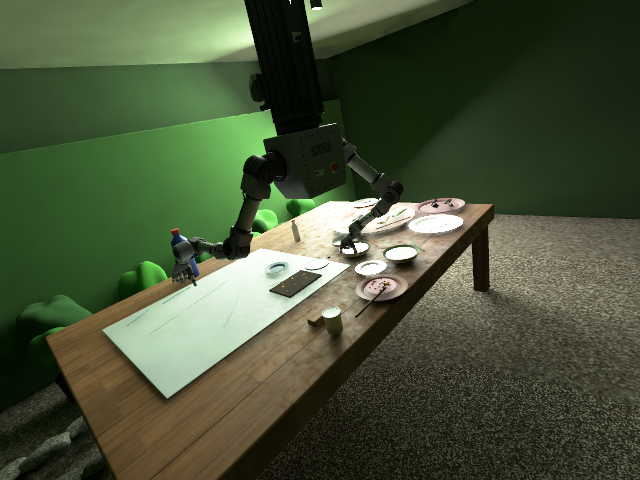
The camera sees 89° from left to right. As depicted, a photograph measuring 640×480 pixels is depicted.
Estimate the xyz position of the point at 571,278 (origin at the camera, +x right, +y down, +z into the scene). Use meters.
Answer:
(2.002, 0.306, 2.586)

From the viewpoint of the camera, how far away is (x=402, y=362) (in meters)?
2.12

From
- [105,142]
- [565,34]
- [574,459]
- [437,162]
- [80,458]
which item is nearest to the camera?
[574,459]

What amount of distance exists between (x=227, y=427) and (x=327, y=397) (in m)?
0.36

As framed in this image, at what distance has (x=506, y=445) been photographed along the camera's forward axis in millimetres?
1507

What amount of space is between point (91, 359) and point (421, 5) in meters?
3.93

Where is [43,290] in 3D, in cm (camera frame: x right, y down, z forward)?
(-221.0, 40.4, 259.7)

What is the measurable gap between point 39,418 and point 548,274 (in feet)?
13.29

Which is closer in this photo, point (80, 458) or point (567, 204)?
point (80, 458)

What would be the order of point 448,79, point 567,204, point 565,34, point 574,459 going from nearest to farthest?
point 574,459, point 565,34, point 567,204, point 448,79

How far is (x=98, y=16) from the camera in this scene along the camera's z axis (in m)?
1.95

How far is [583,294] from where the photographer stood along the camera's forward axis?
7.804ft

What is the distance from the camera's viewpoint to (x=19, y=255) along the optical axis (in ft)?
8.12

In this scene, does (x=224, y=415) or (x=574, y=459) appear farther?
(x=574, y=459)

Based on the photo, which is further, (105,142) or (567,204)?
(567,204)

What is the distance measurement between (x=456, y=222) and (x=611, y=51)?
244.3 centimetres

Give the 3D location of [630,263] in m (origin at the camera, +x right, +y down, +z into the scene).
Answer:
(2.496, 0.189, 2.612)

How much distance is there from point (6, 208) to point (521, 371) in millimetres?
3650

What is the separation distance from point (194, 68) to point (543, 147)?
388.7 centimetres

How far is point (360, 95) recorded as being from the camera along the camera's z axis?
15.663 ft

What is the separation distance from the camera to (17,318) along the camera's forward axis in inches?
94.45

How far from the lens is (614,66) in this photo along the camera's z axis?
2966 millimetres

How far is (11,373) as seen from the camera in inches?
98.59
